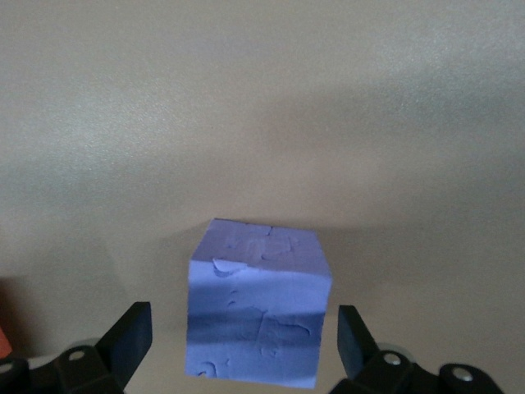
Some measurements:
fingertip offset to the purple block:
0 in to the right, 1 in up, 1 in back
